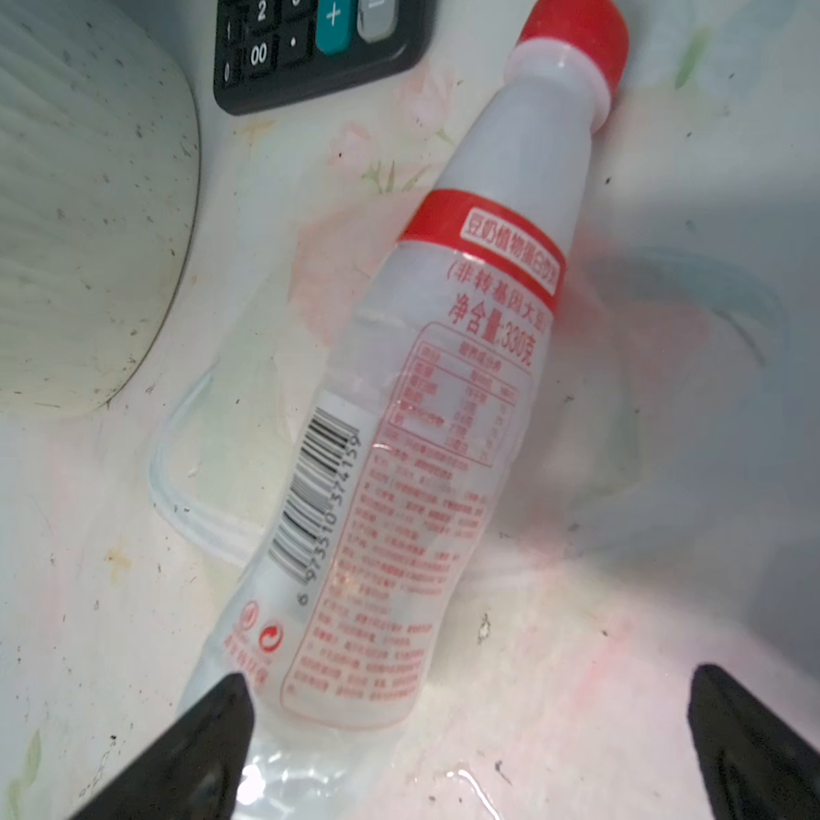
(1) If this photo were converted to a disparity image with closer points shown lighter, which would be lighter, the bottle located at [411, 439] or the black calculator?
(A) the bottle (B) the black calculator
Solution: A
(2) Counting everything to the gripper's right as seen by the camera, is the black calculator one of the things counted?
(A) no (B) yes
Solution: A
